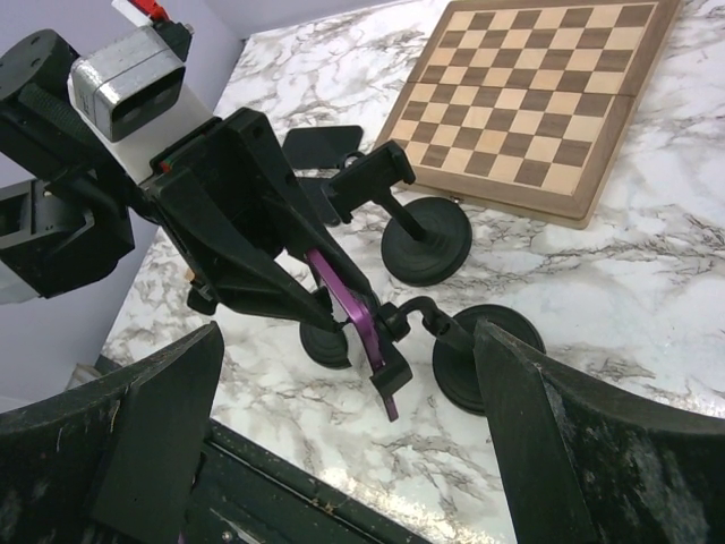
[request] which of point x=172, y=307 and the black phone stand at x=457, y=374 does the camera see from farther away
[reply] Farther: point x=172, y=307
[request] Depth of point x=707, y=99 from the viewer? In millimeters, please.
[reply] I'd say 436 millimeters.
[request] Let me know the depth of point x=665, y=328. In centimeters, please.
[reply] Around 38.5 centimeters.
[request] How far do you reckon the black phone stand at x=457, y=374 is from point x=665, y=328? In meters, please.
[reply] roughly 0.190 meters
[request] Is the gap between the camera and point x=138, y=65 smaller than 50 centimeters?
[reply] Yes
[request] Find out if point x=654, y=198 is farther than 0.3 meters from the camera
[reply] Yes
